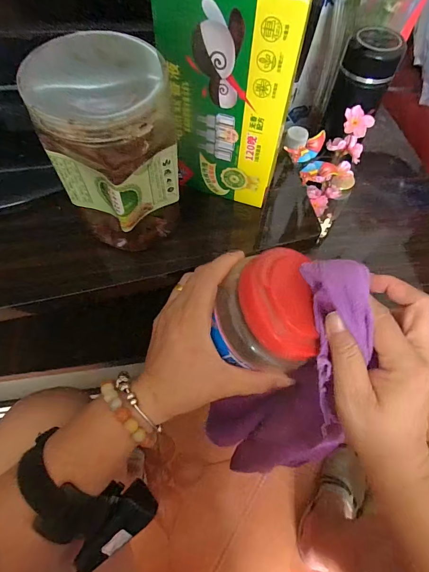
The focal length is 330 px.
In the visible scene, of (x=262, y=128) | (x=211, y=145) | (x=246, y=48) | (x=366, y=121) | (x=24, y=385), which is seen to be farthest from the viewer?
(x=24, y=385)

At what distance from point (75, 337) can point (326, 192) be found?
549 millimetres

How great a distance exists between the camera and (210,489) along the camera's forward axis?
0.661m

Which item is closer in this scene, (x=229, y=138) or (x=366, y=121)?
(x=229, y=138)

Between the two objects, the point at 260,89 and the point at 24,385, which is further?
the point at 24,385

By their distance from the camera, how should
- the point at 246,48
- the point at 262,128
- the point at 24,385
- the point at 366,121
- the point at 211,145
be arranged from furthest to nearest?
the point at 24,385 > the point at 366,121 > the point at 211,145 > the point at 262,128 > the point at 246,48

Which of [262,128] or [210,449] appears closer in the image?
[262,128]

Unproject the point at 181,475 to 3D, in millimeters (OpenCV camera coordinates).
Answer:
(-68, 384, 665)

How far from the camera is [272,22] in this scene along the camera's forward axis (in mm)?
209

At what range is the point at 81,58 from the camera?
230mm

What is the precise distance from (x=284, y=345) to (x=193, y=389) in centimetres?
8.1

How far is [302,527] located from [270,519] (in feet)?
0.193

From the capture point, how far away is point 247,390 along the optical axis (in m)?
0.261

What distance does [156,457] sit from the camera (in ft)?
2.183

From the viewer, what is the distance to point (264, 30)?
0.702 ft

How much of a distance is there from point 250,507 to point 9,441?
1.659 feet

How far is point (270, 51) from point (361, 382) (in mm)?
231

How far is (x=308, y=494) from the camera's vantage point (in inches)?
24.75

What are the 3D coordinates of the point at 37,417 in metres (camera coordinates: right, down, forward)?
(-0.183, 0.137, 0.340)

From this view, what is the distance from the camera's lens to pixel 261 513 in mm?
636

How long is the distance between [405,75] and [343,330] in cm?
65.1

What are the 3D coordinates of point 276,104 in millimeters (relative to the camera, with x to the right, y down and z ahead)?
(48, -140, 254)

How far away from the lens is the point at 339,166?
415mm
